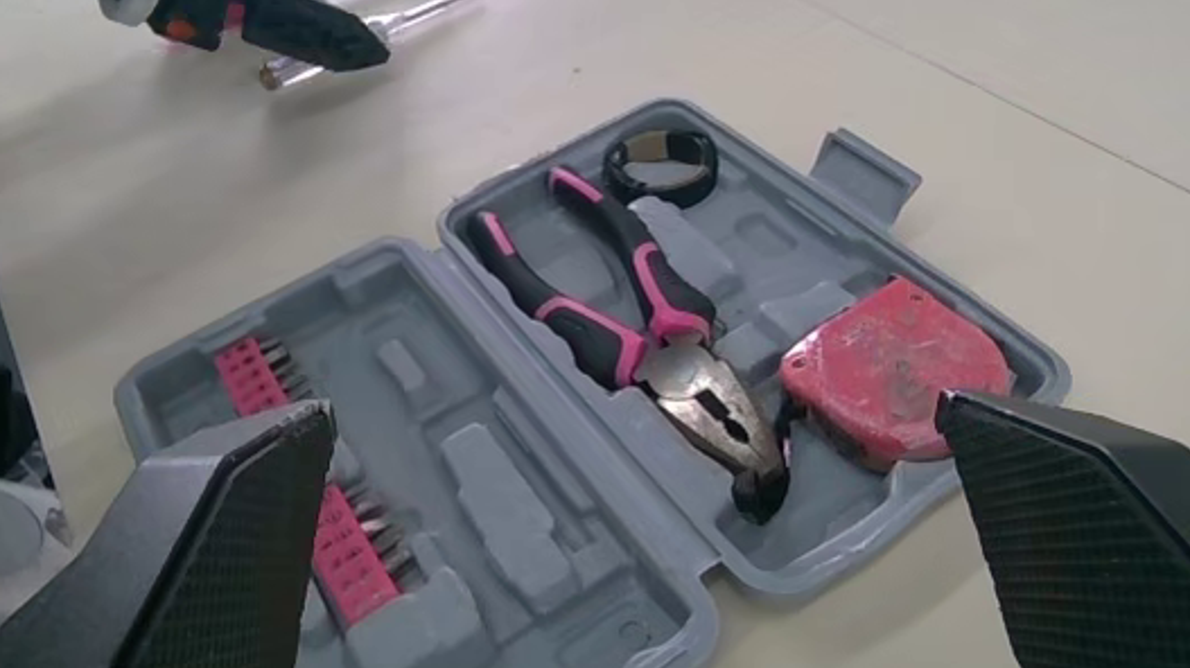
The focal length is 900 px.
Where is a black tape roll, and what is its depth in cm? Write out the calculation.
Pixel: (692, 152)
Edge pixels: (604, 168), (716, 168)
Apparent size = 716 - 604 = 112 px
True size ≈ 4.4 cm
Distance from the camera = focal length × true size / apparent size = 900 × 4.4 / 112 = 35.4 cm
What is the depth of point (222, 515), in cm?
7.1
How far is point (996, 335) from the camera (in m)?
0.270
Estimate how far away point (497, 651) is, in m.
0.238
